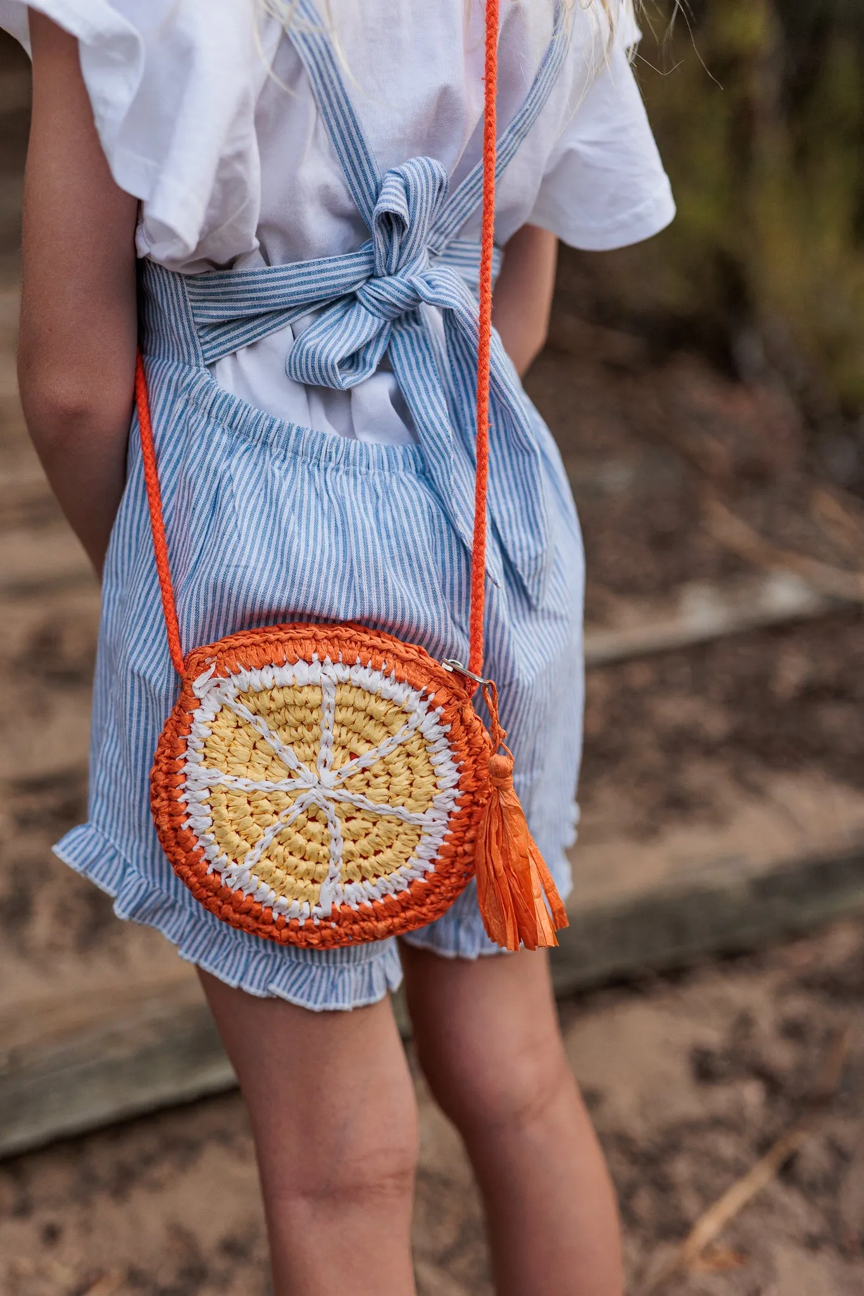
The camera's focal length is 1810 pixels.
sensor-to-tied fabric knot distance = 0.87 meters.
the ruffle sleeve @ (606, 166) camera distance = 0.97 meters.
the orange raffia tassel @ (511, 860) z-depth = 0.86 meters.
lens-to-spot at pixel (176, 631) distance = 0.85 meters.
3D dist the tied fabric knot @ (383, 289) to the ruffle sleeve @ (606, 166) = 0.18 meters.
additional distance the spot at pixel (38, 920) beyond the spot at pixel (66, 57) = 0.58 meters.
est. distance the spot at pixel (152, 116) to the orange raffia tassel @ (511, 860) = 0.37 meters.
